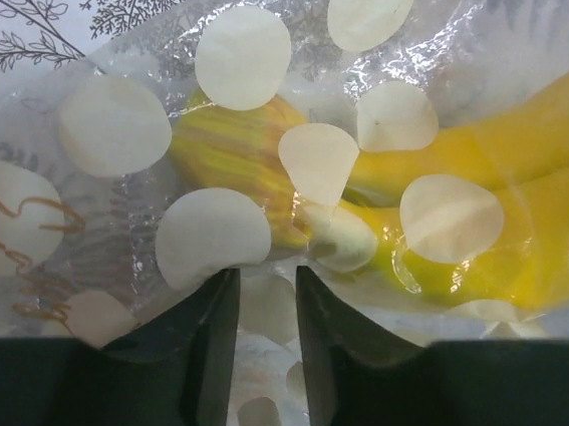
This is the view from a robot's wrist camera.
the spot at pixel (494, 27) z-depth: 17.5 cm.
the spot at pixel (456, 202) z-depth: 13.4 cm.
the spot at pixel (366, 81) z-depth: 16.1 cm.
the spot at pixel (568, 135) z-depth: 14.1 cm.
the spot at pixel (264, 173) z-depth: 13.3 cm.
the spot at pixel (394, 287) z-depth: 13.6 cm.
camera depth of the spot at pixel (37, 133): 12.6 cm.
